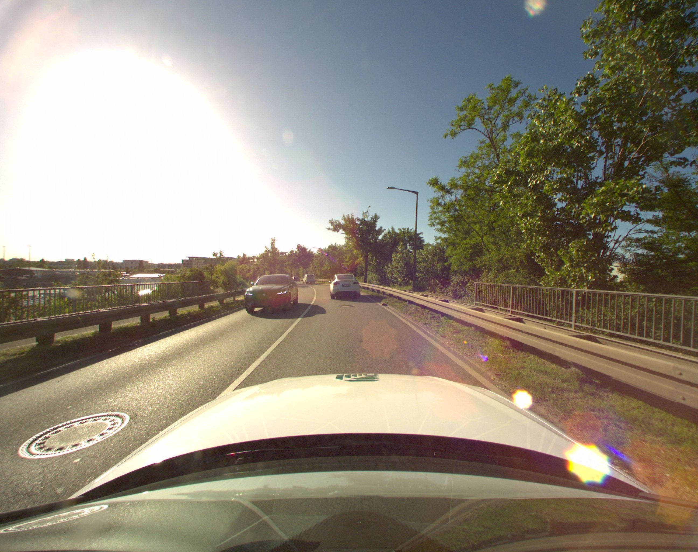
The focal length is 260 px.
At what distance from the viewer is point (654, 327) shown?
16.4ft

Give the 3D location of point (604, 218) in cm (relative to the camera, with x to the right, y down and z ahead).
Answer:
(574, -125, 599)

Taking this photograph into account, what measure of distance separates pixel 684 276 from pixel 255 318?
17023mm

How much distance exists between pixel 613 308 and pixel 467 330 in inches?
129

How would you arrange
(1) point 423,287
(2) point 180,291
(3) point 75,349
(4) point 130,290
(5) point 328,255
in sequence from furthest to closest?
1. (5) point 328,255
2. (1) point 423,287
3. (2) point 180,291
4. (4) point 130,290
5. (3) point 75,349

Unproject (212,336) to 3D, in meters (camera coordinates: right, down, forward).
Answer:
(-3.72, 1.61, 6.86)

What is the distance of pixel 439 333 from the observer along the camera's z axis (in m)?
6.21

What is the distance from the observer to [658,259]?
10352 mm

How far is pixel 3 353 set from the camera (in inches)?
188

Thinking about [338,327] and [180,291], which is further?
[180,291]

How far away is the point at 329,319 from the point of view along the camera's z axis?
9.03 meters

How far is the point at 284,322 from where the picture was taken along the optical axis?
8737 mm

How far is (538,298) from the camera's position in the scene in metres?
7.89

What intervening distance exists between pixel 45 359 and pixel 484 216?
675 inches

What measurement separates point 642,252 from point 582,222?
7.86 metres

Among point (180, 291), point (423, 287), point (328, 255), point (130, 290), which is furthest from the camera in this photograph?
point (328, 255)

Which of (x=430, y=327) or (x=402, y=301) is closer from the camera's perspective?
(x=430, y=327)

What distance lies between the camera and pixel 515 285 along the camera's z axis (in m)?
8.86

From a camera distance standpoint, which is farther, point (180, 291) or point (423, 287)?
point (423, 287)

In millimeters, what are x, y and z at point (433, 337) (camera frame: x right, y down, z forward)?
(1874, 1469, 6145)

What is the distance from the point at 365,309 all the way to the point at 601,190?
8.18m

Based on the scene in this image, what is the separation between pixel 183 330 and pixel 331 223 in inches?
810

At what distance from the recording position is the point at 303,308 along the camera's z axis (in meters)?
12.1
